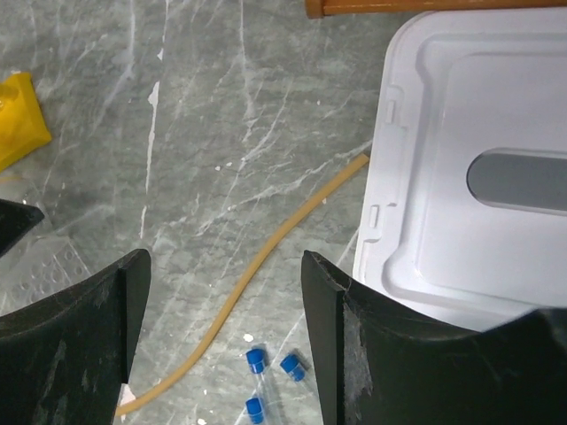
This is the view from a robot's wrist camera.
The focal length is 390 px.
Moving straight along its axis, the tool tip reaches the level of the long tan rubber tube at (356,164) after 0.126 m.
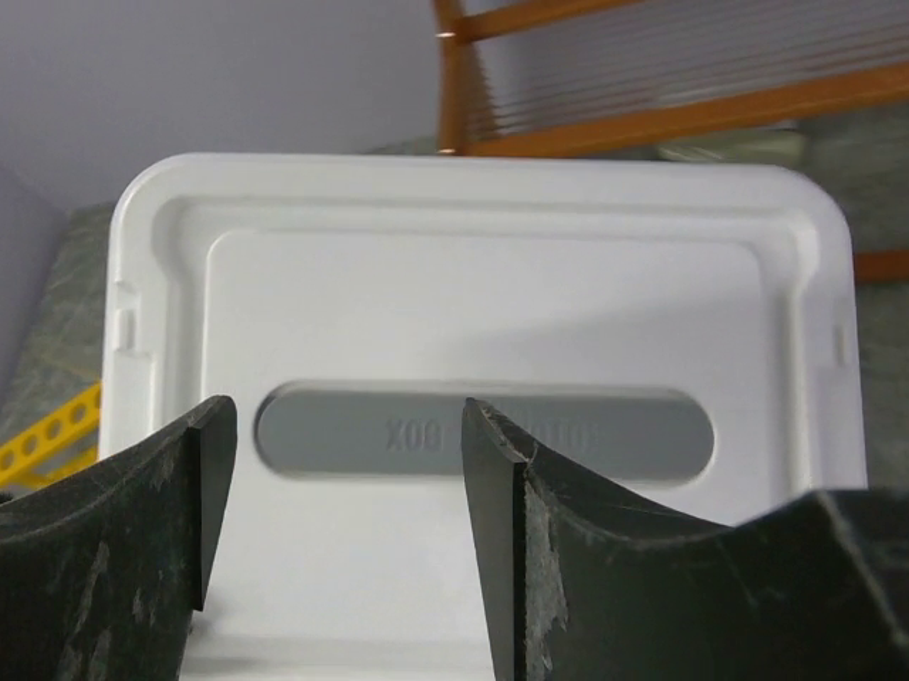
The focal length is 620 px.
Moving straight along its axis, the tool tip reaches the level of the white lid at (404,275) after 0.088 m.
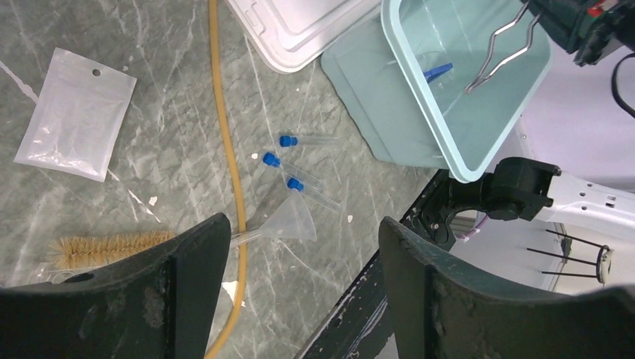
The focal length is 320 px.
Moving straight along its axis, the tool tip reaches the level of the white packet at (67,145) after 0.104 m.
